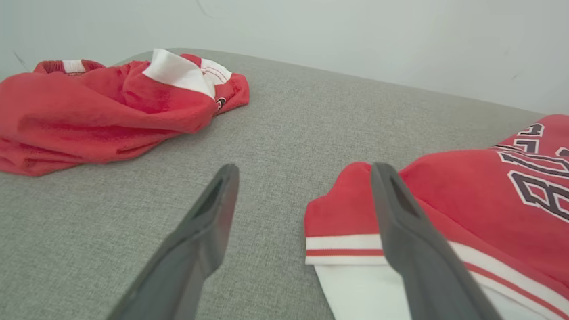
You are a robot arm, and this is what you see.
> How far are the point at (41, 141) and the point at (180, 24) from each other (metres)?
Estimated: 0.484 m.
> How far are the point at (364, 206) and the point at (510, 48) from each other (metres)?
Estimated: 0.529 m.
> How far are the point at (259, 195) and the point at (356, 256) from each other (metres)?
Estimated: 0.084 m.
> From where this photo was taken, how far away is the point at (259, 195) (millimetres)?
It's roughly 237 mm from the lens.
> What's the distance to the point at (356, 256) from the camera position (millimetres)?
Looks like 188 mm.
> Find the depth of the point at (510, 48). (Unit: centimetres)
Looks like 53.4 cm.
